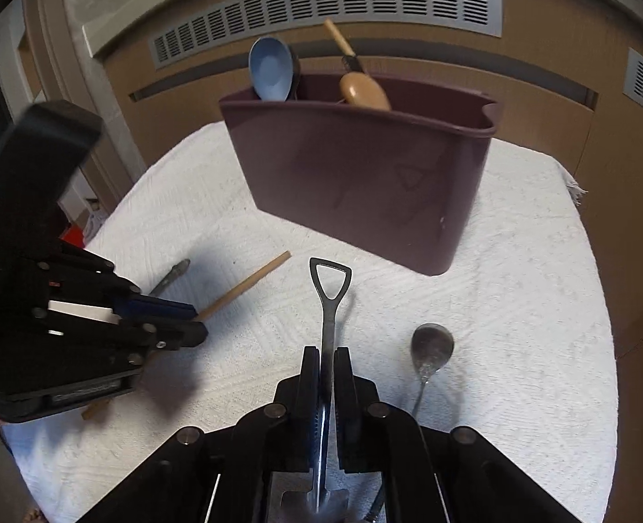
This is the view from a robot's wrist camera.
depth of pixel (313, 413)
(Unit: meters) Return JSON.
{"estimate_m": 0.077}

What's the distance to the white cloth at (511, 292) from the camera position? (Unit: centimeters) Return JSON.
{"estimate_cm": 15.9}

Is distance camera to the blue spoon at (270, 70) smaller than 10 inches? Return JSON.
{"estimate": true}

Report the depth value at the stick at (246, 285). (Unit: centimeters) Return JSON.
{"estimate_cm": 19.2}

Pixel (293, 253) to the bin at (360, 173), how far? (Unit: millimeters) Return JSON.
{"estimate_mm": 82}

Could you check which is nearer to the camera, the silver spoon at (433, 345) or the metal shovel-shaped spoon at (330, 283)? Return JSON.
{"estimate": "silver spoon"}

